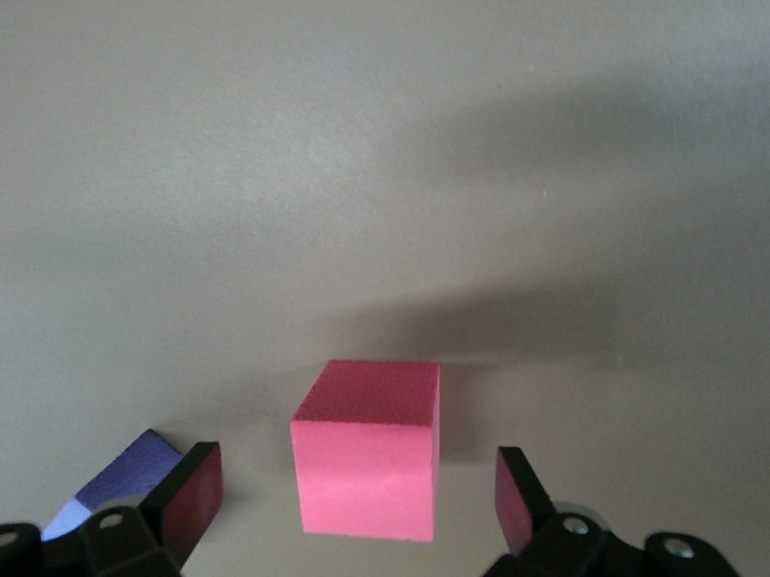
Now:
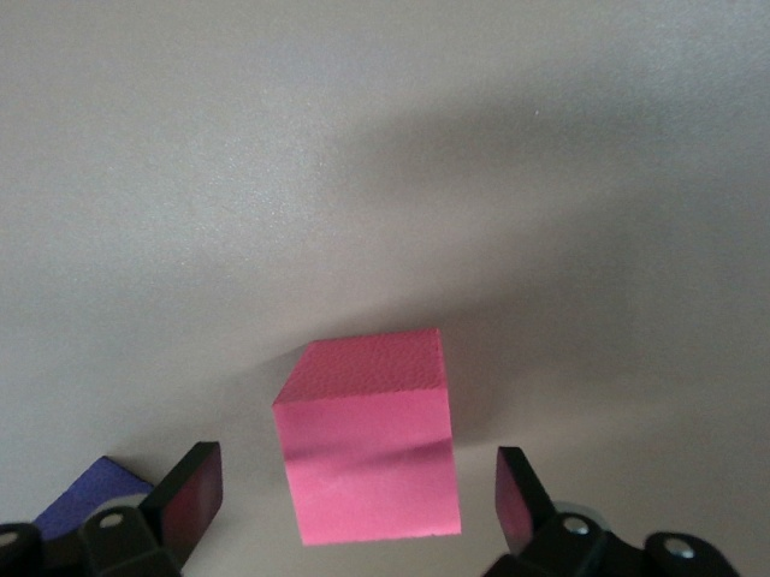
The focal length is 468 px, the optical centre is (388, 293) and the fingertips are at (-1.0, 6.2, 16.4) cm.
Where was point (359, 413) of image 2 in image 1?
[359, 437]
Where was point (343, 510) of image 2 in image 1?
[339, 510]
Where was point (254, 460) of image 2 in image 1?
[272, 451]
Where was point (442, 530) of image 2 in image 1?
[416, 537]
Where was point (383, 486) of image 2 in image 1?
[373, 496]
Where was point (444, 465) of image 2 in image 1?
[424, 487]
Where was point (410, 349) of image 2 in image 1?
[411, 382]
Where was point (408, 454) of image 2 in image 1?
[396, 475]
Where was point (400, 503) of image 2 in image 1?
[385, 511]
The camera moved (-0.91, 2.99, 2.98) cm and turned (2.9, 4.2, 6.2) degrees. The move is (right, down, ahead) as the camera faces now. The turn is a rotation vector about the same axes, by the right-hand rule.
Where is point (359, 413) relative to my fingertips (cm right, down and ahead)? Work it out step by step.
Match in image 1: (359, 437)
Lens distortion: small
Corrected for the turn = (359, 437) rotated by (-2.9, -4.2, -6.2) degrees = (341, 469)
Disparity in y = 469 - 413 = 56 px
Pixels from centre = 469 - 293 = 176 px
Depth = (focal length * move down - pixels from centre * move ahead) / disparity = (468 * 2.99 - 176 * 2.98) / 56 = (1399.32 - 524.48) / 56 = 874.84 / 56 = 15.6 cm
Right of the camera = (x - centre x) * depth / focal length = (359 - 388) * 15.6 / 468 = -1.0 cm
Down from the camera = (y - centre y) * depth / focal length = (413 - 293) * 15.6 / 468 = 4.0 cm
Offset = (right, down, depth) - fingertips = (-1.0, 4.0, 15.6) - (-1.0, 6.2, 16.4) = (0.0, -2.2, -0.8) cm
Between the fingers? no
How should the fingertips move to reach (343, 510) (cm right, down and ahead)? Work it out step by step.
Match in image 1: (339, 510)
Lens distortion: small
Corrected for the turn = (339, 510) rotated by (-2.9, -4.2, -6.2) degrees = (328, 548)
Disparity in y = 548 - 510 = 38 px
Pixels from centre = 548 - 293 = 255 px
Depth = (focal length * move down - pixels from centre * move ahead) / disparity = (468 * 2.99 - 255 * 2.98) / 38 = (1399.32 - 759.9) / 38 = 639.42 / 38 = 16.8 cm
Right of the camera = (x - centre x) * depth / focal length = (343 - 388) * 16.8 / 468 = -1.6 cm
Down from the camera = (y - centre y) * depth / focal length = (510 - 293) * 16.8 / 468 = 7.8 cm
Offset = (right, down, depth) - fingertips = (-1.6, 7.8, 16.8) - (-1.0, 6.2, 16.4) = (-0.6, 1.6, 0.4) cm
Between the fingers? maybe
